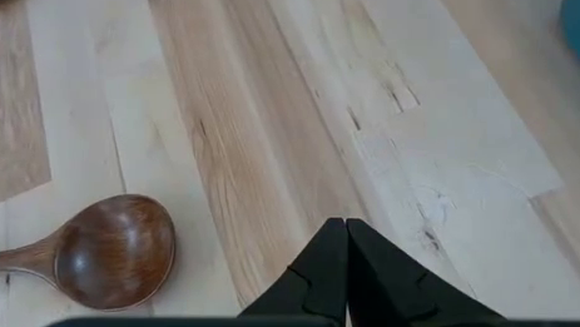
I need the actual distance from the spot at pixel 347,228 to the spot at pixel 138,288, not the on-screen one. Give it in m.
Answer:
0.143 m
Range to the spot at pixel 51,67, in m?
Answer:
0.284 m
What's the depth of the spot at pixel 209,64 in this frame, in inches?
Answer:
10.3 in
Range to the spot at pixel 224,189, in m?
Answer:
0.230 m
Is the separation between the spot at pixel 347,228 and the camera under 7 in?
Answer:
yep
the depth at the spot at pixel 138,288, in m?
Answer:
0.198 m
